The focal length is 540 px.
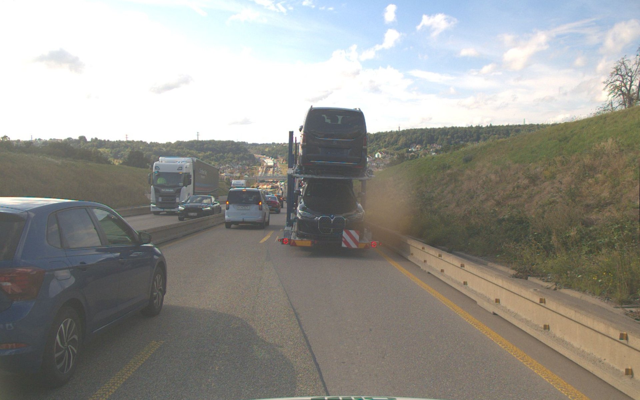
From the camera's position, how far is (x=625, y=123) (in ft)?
85.9

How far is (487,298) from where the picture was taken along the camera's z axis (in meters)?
7.81

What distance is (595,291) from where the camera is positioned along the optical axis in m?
8.51

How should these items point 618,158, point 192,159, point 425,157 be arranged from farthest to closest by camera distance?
point 425,157
point 192,159
point 618,158

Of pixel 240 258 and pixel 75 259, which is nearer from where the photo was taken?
pixel 75 259

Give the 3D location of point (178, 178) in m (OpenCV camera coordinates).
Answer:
(-10.89, -1.32, 39.84)

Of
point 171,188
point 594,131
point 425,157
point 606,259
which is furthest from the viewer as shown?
point 425,157

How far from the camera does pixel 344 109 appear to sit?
46.3ft

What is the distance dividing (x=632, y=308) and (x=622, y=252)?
58.0 inches

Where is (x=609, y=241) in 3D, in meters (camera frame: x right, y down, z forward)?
(5.02, 0.75, 9.50)

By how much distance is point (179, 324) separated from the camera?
6.53 metres

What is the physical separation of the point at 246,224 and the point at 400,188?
31.6 metres

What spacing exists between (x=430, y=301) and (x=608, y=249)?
133 inches

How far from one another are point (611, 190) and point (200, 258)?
44.8 feet

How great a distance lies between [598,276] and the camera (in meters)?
8.65

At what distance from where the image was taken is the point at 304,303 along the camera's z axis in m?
7.96

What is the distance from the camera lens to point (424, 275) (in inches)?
430

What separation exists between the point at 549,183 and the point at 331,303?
1843cm

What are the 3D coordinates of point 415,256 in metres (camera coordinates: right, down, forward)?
(2.22, 1.39, 13.18)

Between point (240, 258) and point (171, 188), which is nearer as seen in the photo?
point (240, 258)

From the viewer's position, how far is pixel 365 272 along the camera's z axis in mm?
11315

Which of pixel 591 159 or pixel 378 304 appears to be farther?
pixel 591 159

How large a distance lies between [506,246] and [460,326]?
611 centimetres
